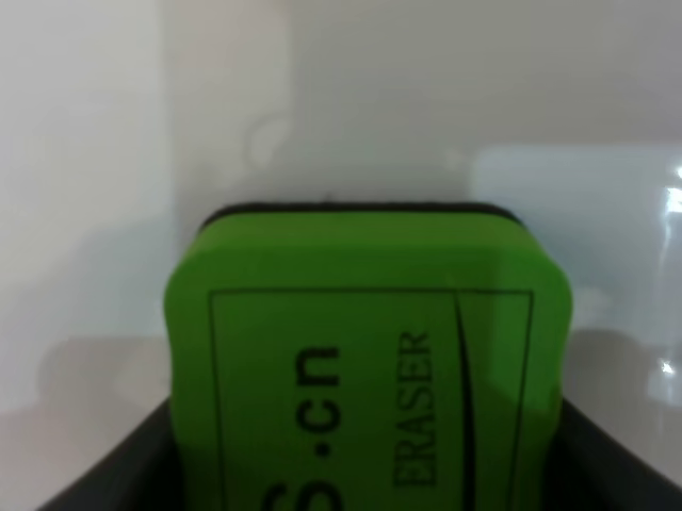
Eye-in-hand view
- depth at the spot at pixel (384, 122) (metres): 0.097
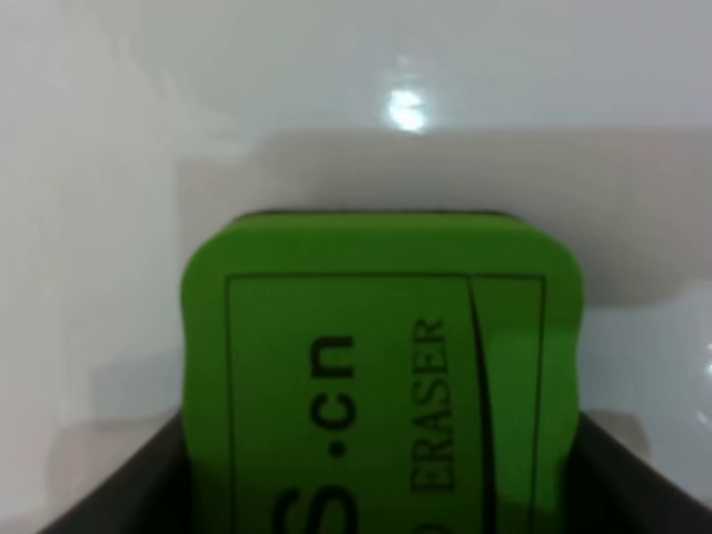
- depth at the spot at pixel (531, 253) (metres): 0.092
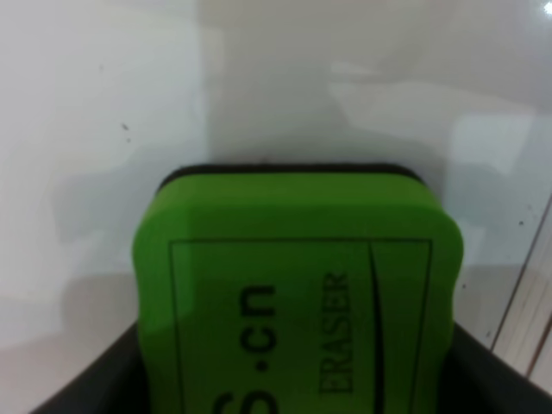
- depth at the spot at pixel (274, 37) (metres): 0.093
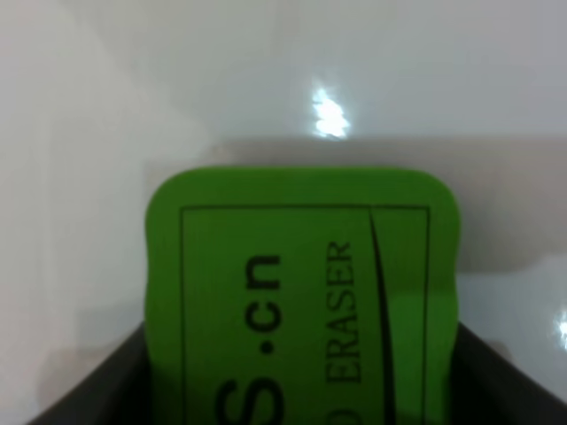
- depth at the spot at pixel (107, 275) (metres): 0.121
